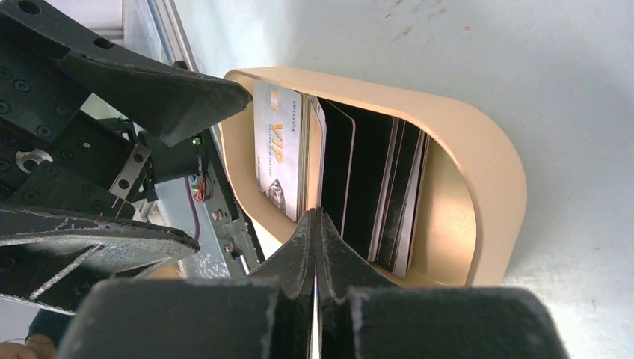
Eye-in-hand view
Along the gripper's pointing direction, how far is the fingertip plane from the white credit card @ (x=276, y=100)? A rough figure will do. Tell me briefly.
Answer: 8 centimetres forward.
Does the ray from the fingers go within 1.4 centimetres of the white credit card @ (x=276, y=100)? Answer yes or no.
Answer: No
